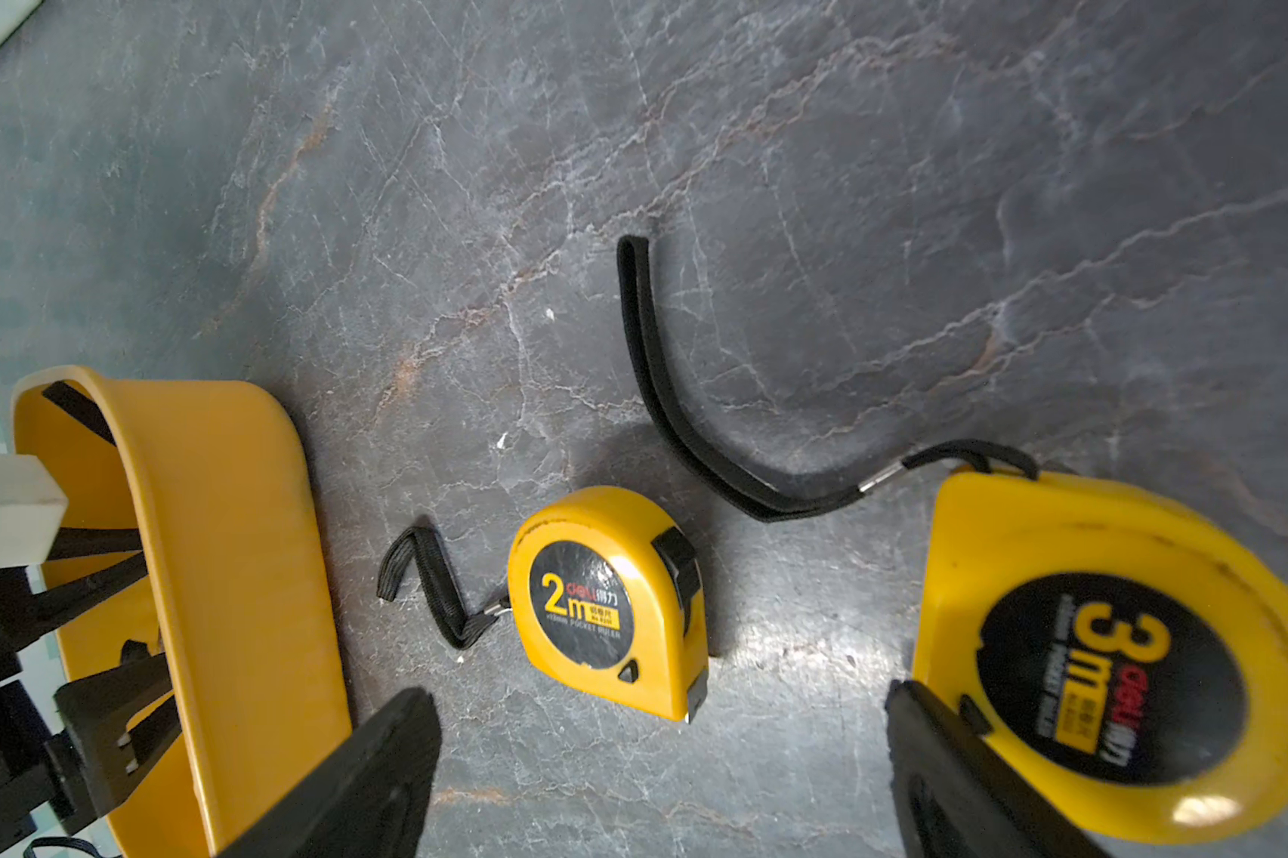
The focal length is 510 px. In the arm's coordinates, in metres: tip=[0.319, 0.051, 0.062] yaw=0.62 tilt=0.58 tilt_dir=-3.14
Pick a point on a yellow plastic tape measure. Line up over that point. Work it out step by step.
Yellow plastic tape measure: pixel (603, 577)
Spot straight below the gripper: (754, 602)
Gap right in the picture ≈ -0.033 m
Gap up in the picture ≈ 0.010 m
Picture right, in the arm's axes = (cos(yaw), sin(yaw)) = (cos(0.62), sin(0.62)) = (0.814, 0.581)
Picture up, in the arm's axes = (-sin(yaw), cos(yaw)) = (-0.581, 0.814)
Move = gap right × picture right + gap up × picture up = -0.033 × (0.814, 0.581) + 0.010 × (-0.581, 0.814) = (-0.033, -0.011) m
Target = tip + move = (0.319, 0.051) + (-0.033, -0.011) = (0.286, 0.040) m
Length of the move = √((-0.033)² + (-0.011)²) = 0.035 m
Already lined up (within 0.02 m)? 0.035 ≥ 0.02, so no
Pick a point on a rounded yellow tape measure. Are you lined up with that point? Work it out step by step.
Rounded yellow tape measure: pixel (1132, 652)
Spot straight below the gripper: (754, 602)
Gap right in the picture ≈ 0.073 m
Gap up in the picture ≈ 0.019 m (measured parallel to the ground, though from here the point appears below the landing spot)
Picture right, in the arm's axes = (cos(yaw), sin(yaw)) = (cos(0.62), sin(0.62)) = (0.814, 0.581)
Picture up, in the arm's axes = (-sin(yaw), cos(yaw)) = (-0.581, 0.814)
Move = gap right × picture right + gap up × picture up = 0.073 × (0.814, 0.581) + 0.019 × (-0.581, 0.814) = (0.048, 0.058) m
Target = tip + move = (0.319, 0.051) + (0.048, 0.058) = (0.367, 0.109) m
Length of the move = √(0.048² + 0.058²) = 0.075 m
Lined up (within 0.02 m)? 0.075 ≥ 0.02, so no
